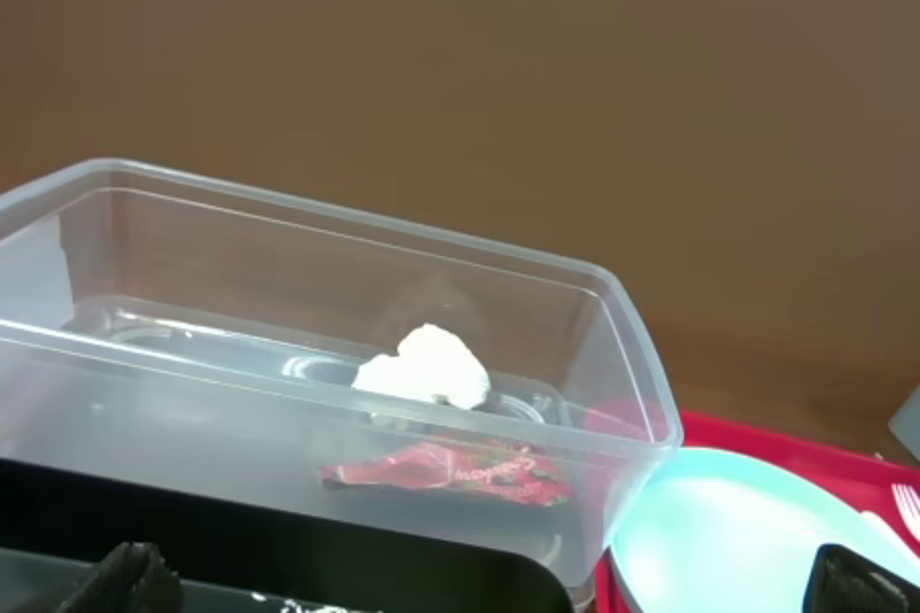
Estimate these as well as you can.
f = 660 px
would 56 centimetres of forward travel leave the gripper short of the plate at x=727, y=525 No.
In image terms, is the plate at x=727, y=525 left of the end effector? No.
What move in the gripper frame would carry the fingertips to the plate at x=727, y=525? Right: 13.6 centimetres, down: 19.0 centimetres and forward: 22.7 centimetres.
